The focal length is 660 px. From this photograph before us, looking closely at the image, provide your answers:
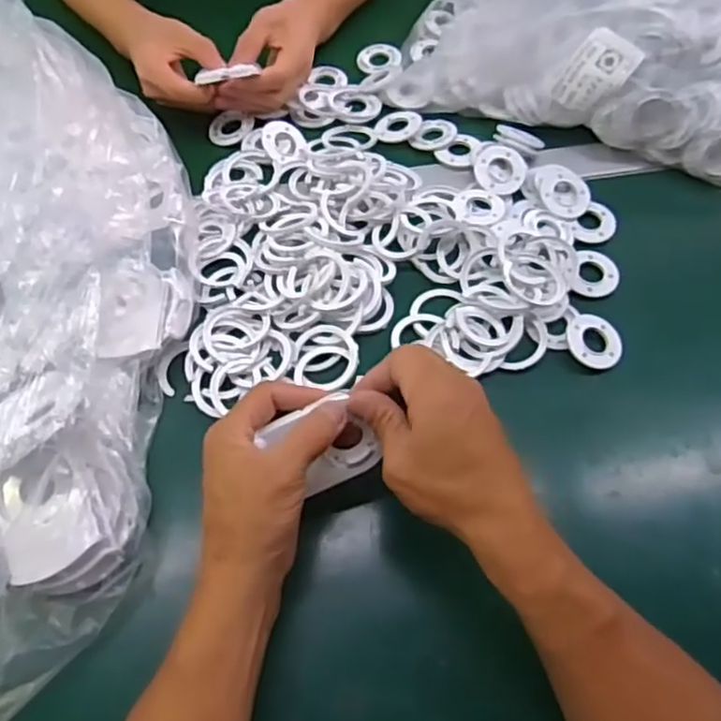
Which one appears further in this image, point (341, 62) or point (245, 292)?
point (341, 62)

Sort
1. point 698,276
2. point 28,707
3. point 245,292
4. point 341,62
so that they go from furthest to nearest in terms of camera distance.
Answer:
point 341,62 > point 698,276 > point 245,292 > point 28,707

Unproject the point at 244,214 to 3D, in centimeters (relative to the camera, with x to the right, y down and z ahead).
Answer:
(-9.8, -12.3, 55.6)

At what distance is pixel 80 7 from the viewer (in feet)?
2.161

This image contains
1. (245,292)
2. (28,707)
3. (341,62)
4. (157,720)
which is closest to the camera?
(157,720)

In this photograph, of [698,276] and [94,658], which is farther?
[698,276]

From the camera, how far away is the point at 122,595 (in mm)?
410

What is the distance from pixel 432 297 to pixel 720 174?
289 millimetres

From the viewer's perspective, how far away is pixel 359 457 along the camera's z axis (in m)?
0.415

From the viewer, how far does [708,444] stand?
1.540ft

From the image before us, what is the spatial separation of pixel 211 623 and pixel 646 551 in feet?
0.933

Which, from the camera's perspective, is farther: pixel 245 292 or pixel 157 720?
pixel 245 292

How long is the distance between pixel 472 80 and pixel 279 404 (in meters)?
0.381

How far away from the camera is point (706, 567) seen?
426 millimetres

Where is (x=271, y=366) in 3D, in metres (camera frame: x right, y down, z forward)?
(-0.067, 0.005, 0.489)

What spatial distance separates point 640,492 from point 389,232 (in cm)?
27.7

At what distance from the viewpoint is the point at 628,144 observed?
59.1 cm

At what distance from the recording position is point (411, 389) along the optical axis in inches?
14.45

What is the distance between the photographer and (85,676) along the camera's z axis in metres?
0.403

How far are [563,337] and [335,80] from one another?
354 mm

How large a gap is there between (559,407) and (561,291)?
92 mm

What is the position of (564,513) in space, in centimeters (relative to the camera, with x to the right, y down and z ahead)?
(14.4, 10.8, 46.5)

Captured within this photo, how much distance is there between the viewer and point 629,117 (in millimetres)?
564
